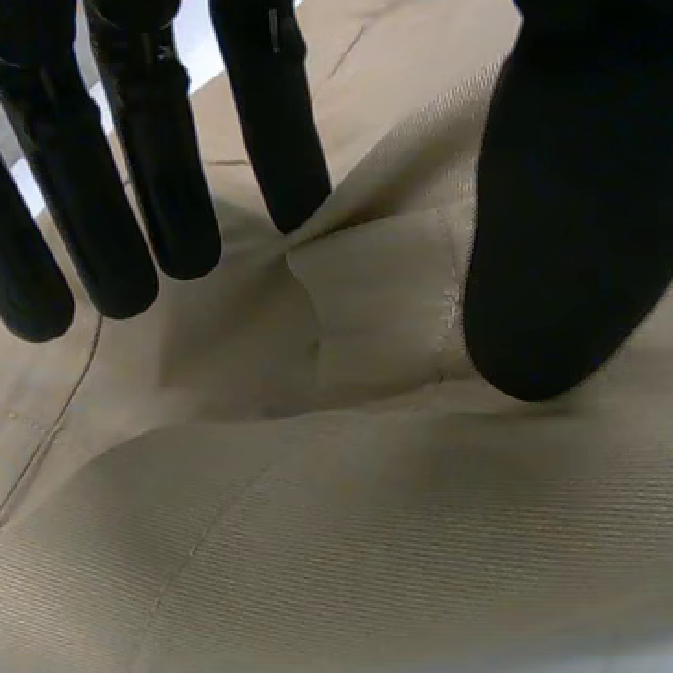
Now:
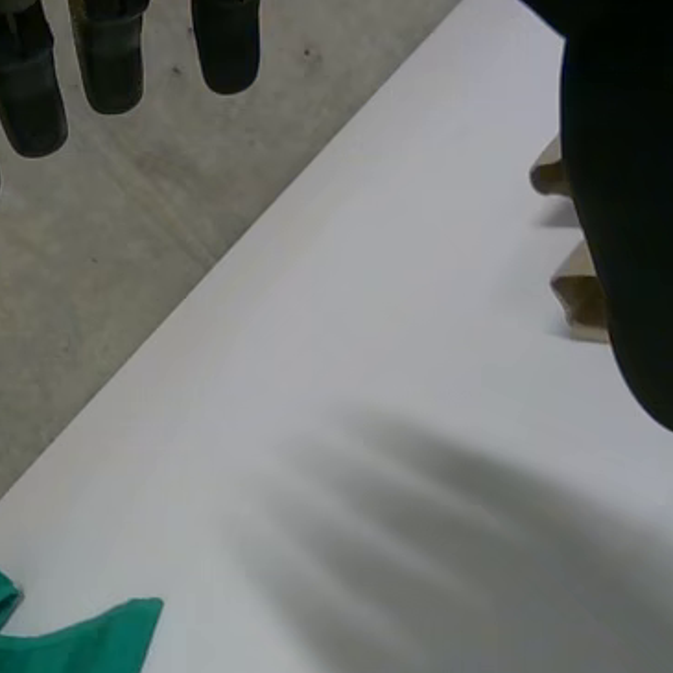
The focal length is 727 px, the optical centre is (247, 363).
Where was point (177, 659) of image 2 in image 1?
out of view
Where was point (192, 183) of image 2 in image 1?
out of view
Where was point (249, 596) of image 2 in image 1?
out of view
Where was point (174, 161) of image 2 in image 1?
out of view
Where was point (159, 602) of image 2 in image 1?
out of view
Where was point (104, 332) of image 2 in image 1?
out of view
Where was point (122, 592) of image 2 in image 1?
out of view
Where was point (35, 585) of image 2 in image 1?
out of view
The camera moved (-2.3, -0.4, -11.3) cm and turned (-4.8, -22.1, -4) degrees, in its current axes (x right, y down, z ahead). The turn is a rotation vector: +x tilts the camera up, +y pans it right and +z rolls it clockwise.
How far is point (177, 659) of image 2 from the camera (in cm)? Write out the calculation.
In image 1: out of view, so can't triangulate
Depth ≈ 29.8 cm
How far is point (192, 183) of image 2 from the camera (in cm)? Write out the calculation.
In image 1: out of view, so can't triangulate
Depth ≈ 68.7 cm
